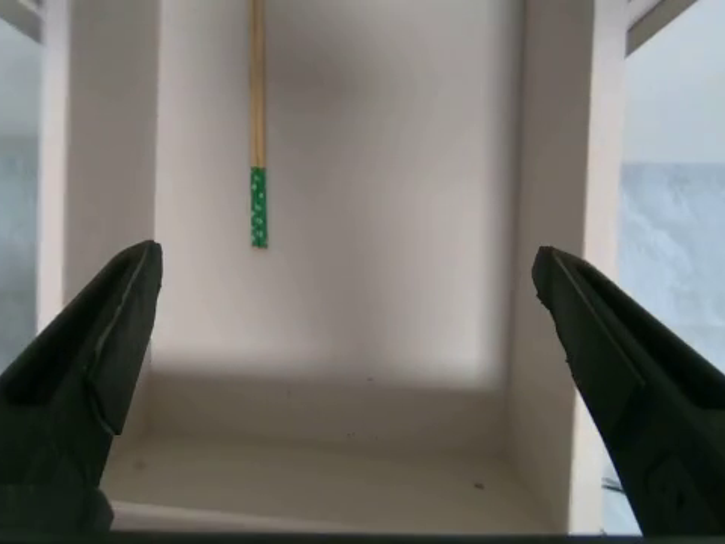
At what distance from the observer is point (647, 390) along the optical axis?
0.087 metres

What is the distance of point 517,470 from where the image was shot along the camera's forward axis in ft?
1.260

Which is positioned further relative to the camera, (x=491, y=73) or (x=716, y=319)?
(x=716, y=319)

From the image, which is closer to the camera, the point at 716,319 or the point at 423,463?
the point at 423,463

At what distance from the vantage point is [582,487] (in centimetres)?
29.0

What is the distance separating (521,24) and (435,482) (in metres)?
0.348

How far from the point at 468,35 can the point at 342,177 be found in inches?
5.68

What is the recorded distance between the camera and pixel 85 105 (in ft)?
0.942

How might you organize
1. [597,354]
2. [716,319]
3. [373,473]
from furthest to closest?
[716,319] → [373,473] → [597,354]

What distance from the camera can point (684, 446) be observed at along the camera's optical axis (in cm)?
7.9

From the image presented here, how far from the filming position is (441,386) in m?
0.423

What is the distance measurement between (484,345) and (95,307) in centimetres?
36.4

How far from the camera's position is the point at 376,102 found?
0.390 meters

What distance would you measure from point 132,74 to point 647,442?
377 millimetres

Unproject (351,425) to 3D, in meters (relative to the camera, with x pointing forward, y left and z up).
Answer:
(0.427, 0.010, -0.132)

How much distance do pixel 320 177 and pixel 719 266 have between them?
627 millimetres

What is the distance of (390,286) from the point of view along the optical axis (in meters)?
0.412

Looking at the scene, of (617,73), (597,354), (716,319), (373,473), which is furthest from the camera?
(716,319)

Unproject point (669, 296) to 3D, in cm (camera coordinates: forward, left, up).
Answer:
(74.3, -43.3, -3.5)

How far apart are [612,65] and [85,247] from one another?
320 millimetres

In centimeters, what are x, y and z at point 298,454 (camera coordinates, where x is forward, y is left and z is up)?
(41.0, 5.4, -15.1)

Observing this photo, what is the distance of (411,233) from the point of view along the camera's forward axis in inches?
15.73
